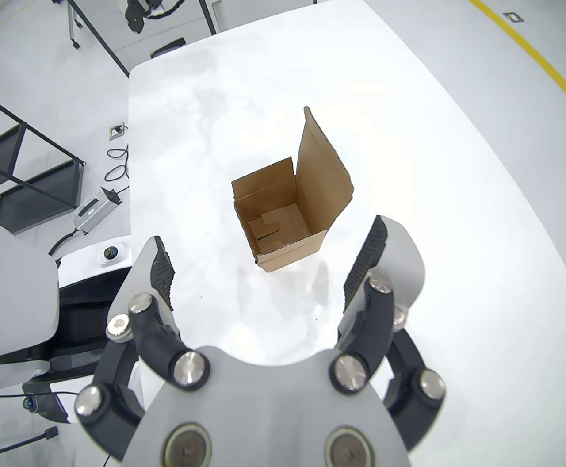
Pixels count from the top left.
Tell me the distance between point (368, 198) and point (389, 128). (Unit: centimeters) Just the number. 13.9
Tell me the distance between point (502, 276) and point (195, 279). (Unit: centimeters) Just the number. 42.8
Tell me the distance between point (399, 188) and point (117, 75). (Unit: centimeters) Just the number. 225.7
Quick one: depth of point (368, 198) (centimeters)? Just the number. 32.1
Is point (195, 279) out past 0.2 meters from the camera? yes
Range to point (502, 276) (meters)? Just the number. 0.256
